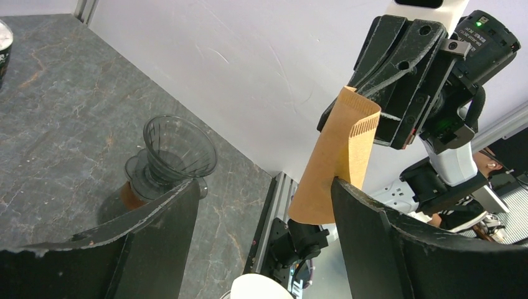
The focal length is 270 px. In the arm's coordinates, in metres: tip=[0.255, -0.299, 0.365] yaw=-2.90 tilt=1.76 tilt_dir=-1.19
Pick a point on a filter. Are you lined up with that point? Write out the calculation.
Filter: pixel (333, 169)
Going straight down, the gripper lands: below the picture
Offset right in the picture ~ 0.028 m
Offset up in the picture ~ 0.006 m
Picture right, in the arm's axes = (cos(yaw), sin(yaw)) = (cos(-2.90), sin(-2.90)) = (-0.971, -0.239)
Picture up, in the arm's axes = (-sin(yaw), cos(yaw)) = (0.239, -0.971)
Move = offset right * picture right + offset up * picture up = 0.028 * (-0.971, -0.239) + 0.006 * (0.239, -0.971) = (-0.026, -0.013) m
Goal = tip + move = (0.255, -0.299) + (-0.026, -0.013) = (0.229, -0.312) m
Distance to move = sqrt((-0.026)**2 + (-0.013)**2) = 0.029 m
Lined up (within 0.02 m)? 0.029 >= 0.02, so no
